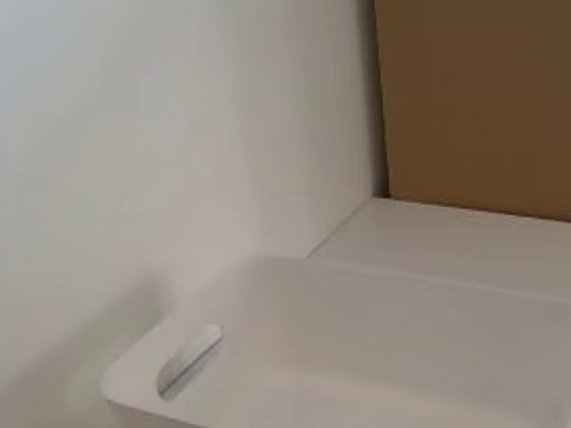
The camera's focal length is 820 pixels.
**Question:** Where along the depth axis is point (418, 40), counting from the camera?
**Answer:** 87.5 cm

**Question:** Going by depth from the camera, is point (280, 317) the nearer one relative to point (447, 123)? Return a boolean.
**Answer:** true

**Question:** What's the distance between point (418, 40) and point (447, 123)?
**Answer:** 9.4 cm

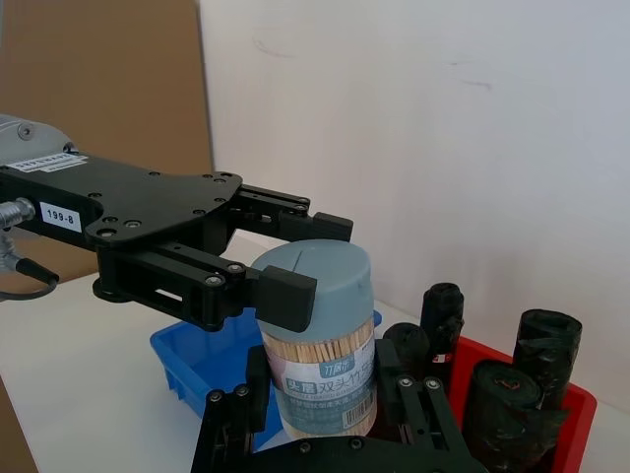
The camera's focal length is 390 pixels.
**Question:** Where along the depth axis is point (165, 278), counting from the camera?
**Answer:** 12.9 cm

**Question:** Going by depth from the camera, is the held cotton swab tub located at (321, 344) the nearer one relative to point (159, 194)? Return a boolean.
**Answer:** true

**Question:** What's the distance between the held cotton swab tub located at (321, 344) and point (165, 278)?
**Answer:** 5.8 cm

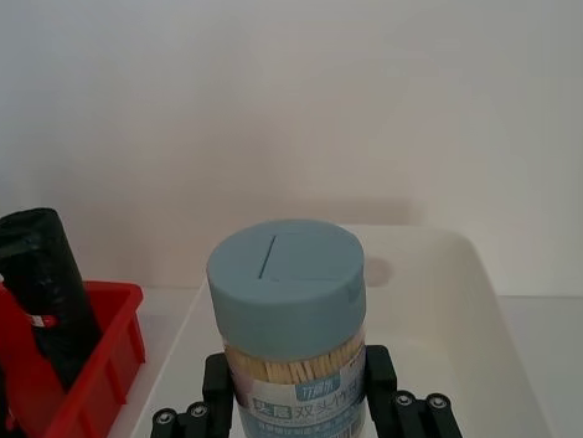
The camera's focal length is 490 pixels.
**Question:** Where along the depth axis is the tub located at (285, 340), counting from the camera?
**Answer:** 12.5 cm

**Question:** Going by depth from the camera, is point (146, 55) the nearer one relative to point (274, 317)? Return a boolean.
**Answer:** false

**Question:** What's the distance between point (146, 55) and point (274, 317)?
**Answer:** 36.2 cm

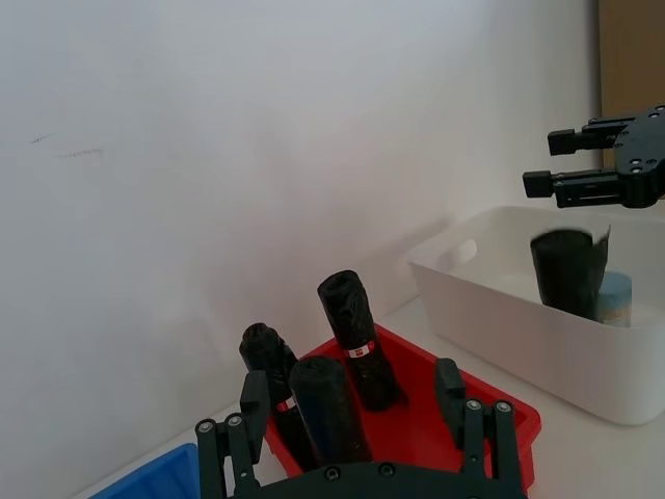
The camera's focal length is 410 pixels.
**Question:** Where along the depth axis is the black roll located at (568, 272), counting from the camera?
**Answer:** 34.5 cm

**Question:** Going by depth from the camera, is point (590, 32) the nearer one relative to the white box located at (488, 313)? Return a boolean.
**Answer:** false

**Question:** What's the distance between the black roll located at (568, 272) and point (590, 32)?
**Answer:** 62.8 cm

